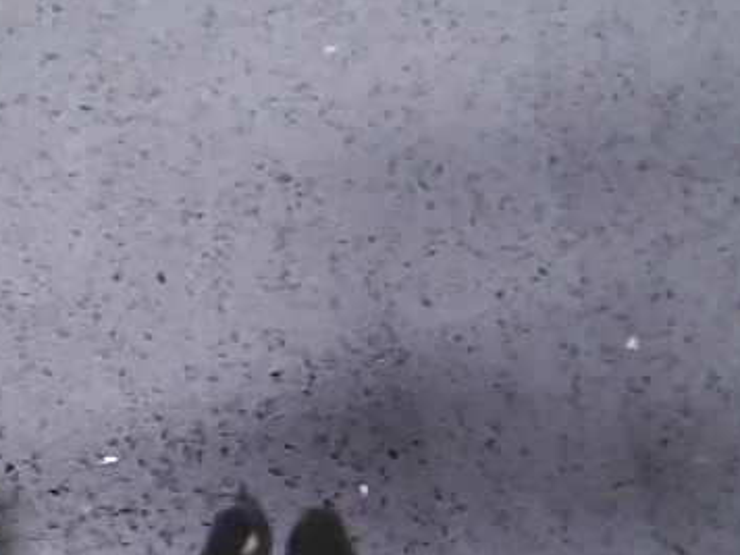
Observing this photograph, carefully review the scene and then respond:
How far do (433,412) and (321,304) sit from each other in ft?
0.14

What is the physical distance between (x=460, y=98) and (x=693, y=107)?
70 millimetres

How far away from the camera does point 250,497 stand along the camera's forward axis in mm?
256

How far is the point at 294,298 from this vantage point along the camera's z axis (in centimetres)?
27.2

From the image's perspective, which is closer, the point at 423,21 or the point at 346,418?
the point at 346,418

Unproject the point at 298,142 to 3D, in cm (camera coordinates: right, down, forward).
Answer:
(-2.0, -3.8, 28.4)

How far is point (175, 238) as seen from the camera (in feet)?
0.88

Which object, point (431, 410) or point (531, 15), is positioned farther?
point (531, 15)

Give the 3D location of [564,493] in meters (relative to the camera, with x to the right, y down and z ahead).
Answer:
(0.051, 0.057, 0.273)

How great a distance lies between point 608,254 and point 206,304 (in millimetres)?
114

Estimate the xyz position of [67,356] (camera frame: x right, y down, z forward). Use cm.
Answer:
(-7.8, 2.0, 25.6)

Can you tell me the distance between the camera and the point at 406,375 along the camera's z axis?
273mm

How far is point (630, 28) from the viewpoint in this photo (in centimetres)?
31.5

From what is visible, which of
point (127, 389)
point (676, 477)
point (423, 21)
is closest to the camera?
point (127, 389)

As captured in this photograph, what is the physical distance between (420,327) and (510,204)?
45mm

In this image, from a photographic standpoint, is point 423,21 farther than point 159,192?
Yes

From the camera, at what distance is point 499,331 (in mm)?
281

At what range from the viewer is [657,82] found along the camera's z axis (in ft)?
1.02

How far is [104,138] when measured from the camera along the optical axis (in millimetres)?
272

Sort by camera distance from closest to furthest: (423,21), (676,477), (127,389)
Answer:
(127,389)
(676,477)
(423,21)

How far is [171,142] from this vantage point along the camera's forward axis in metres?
0.28

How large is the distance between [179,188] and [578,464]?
130 millimetres

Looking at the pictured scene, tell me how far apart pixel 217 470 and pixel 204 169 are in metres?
0.08
